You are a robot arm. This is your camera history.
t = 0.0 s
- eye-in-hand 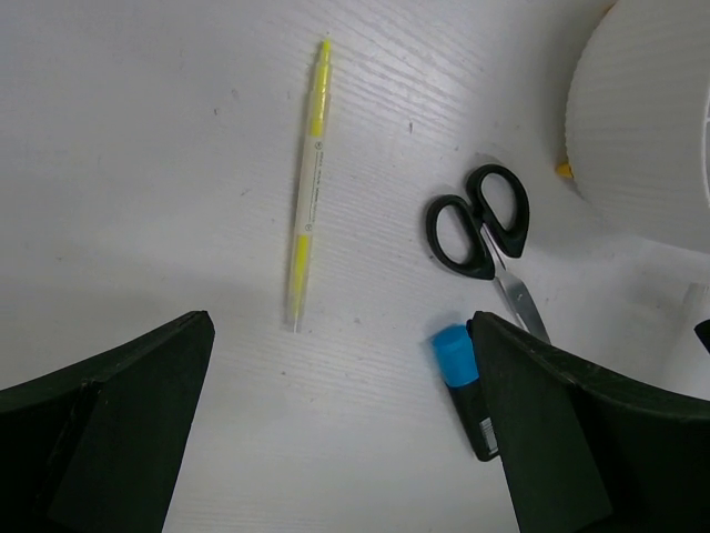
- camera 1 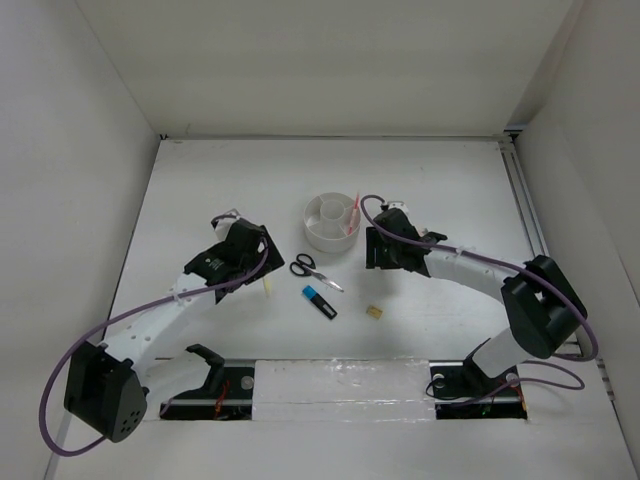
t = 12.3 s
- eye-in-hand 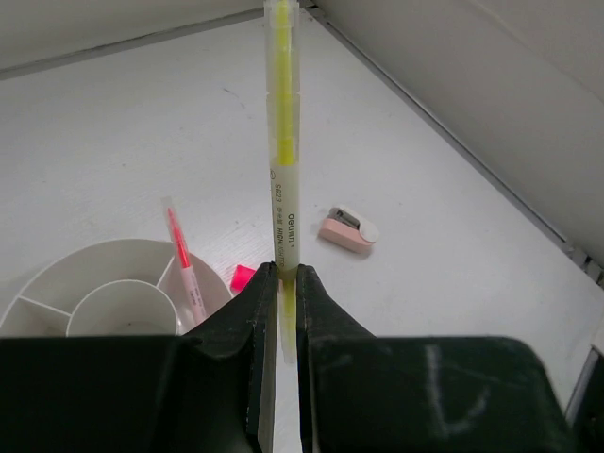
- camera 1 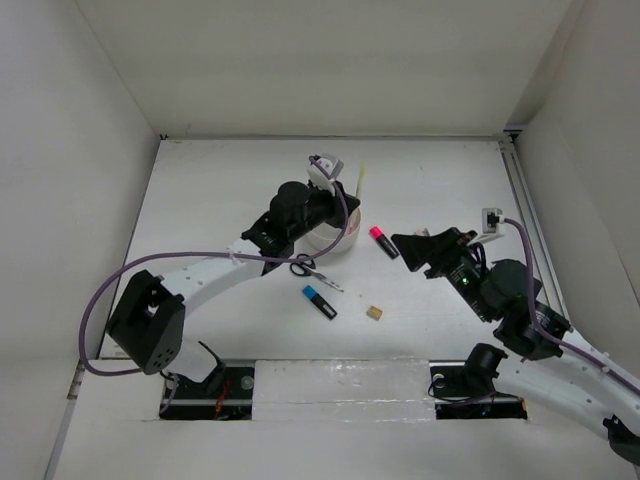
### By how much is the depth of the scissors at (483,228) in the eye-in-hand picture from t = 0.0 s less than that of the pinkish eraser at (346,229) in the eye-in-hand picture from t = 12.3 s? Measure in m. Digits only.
0.175

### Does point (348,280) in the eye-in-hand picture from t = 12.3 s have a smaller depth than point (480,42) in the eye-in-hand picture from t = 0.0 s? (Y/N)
N

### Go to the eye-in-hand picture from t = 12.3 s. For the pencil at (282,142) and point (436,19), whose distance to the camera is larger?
point (436,19)

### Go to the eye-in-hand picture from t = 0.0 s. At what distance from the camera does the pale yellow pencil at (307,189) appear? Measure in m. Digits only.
0.220

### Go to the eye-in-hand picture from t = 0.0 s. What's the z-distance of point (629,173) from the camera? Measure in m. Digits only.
0.203

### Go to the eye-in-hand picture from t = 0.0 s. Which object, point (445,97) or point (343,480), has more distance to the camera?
point (343,480)

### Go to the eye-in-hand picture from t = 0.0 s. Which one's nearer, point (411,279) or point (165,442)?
point (165,442)

